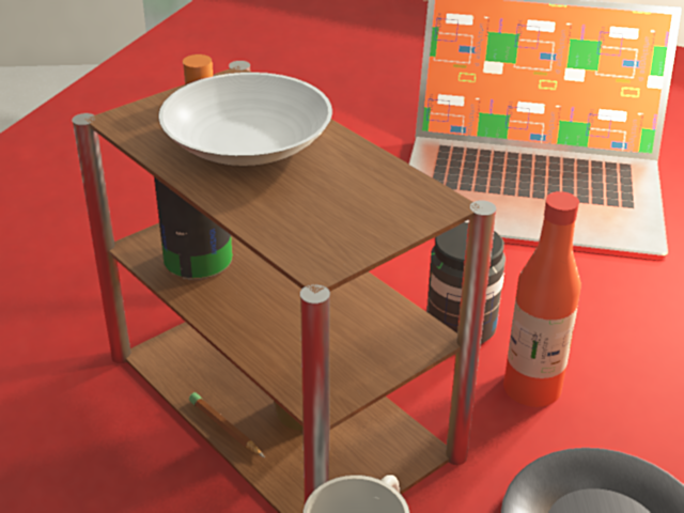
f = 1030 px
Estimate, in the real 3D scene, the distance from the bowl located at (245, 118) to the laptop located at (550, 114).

about 0.63 meters

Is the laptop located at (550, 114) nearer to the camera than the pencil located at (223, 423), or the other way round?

the pencil

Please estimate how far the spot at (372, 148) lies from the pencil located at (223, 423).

about 0.31 meters

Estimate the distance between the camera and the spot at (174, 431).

about 1.02 meters

